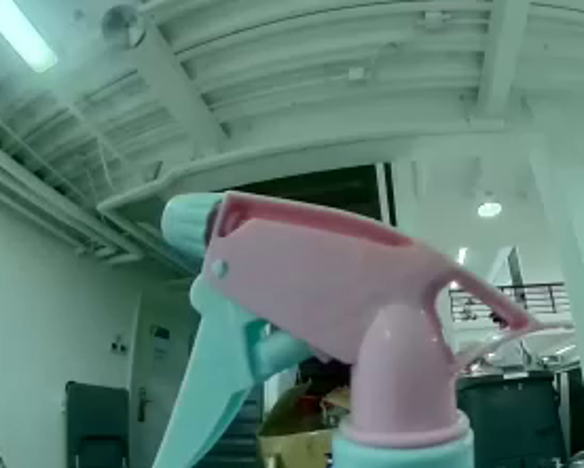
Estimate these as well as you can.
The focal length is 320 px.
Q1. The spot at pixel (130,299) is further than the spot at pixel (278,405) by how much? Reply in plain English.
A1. My estimate is 1.95 m.

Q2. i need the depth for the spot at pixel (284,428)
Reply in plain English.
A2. Estimated at 1.42 m.

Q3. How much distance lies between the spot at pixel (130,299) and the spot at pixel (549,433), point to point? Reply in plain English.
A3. ~3.63 m

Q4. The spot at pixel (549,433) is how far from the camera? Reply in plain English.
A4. Maybe 0.96 m.

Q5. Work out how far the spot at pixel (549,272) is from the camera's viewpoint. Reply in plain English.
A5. About 5.85 m from the camera.

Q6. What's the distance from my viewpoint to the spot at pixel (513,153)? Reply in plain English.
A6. I'd estimate 1.70 m.

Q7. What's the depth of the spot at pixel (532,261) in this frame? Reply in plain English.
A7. 6.06 m.

